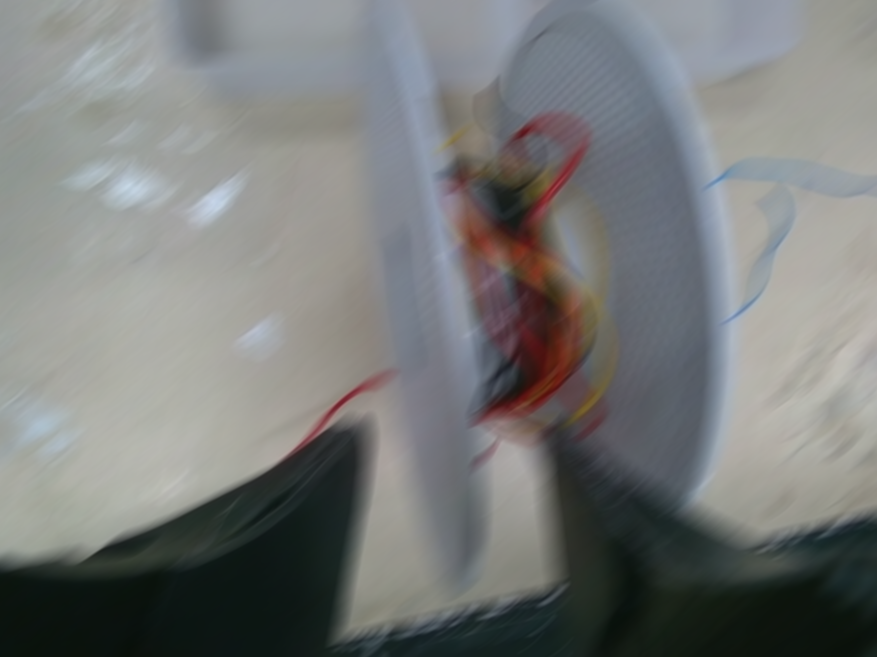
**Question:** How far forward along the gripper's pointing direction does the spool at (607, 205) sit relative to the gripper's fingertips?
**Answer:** 6.6 centimetres

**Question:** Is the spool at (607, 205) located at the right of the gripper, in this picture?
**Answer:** yes

